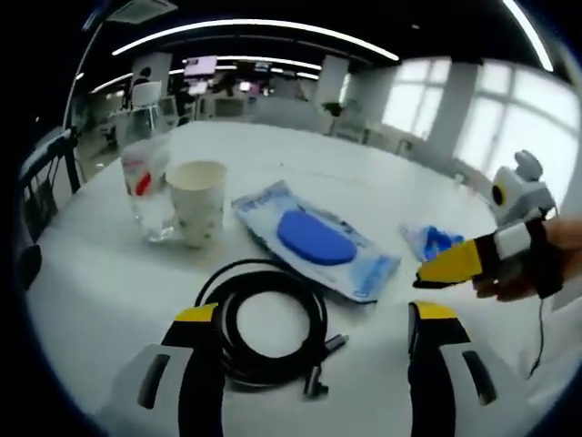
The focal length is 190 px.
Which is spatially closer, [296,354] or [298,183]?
[296,354]

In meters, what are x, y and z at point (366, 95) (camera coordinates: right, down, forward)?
(1.489, -3.473, 4.208)

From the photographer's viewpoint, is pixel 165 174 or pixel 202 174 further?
pixel 202 174

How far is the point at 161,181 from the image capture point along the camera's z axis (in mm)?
147

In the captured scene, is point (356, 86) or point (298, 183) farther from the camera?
point (356, 86)

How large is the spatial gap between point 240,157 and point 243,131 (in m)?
0.348

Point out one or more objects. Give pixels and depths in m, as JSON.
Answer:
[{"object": "table", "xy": [300, 164], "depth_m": 0.484}]

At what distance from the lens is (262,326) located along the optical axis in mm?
145

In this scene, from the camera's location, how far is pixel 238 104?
1.826m

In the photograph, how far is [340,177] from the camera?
46.5 cm

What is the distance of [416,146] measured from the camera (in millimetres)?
2741

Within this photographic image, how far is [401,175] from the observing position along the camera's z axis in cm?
68.2

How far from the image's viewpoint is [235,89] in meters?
1.728

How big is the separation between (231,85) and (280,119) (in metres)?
1.281

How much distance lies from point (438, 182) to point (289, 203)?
91.7 cm

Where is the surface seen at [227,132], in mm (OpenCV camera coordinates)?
(-326, -360, 648)

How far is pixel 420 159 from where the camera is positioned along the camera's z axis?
266.6cm

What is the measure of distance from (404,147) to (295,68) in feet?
12.500
